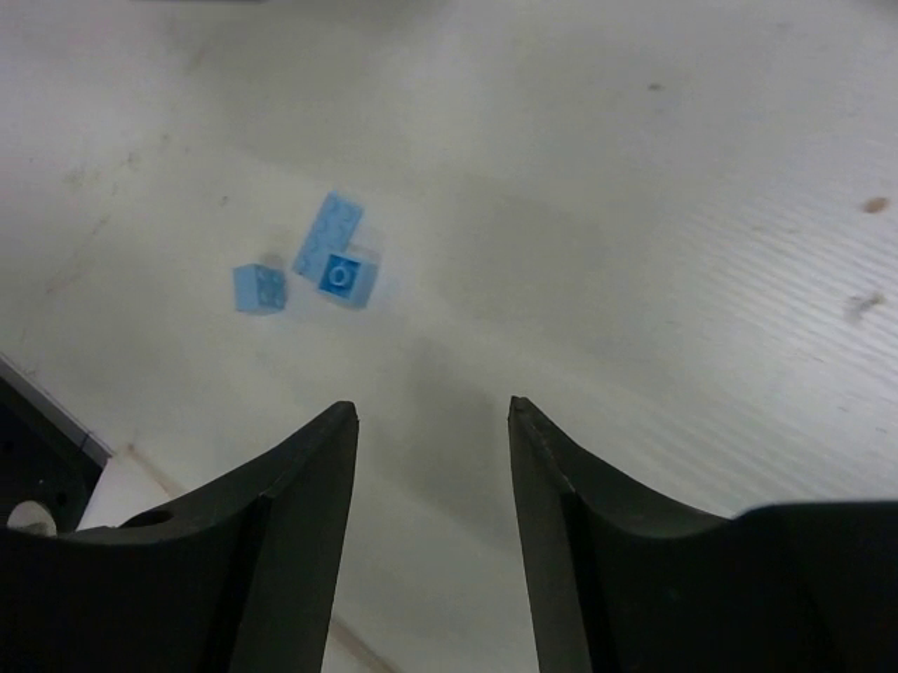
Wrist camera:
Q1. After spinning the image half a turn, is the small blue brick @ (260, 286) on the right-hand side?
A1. Yes

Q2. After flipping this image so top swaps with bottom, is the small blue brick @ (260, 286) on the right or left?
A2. Left

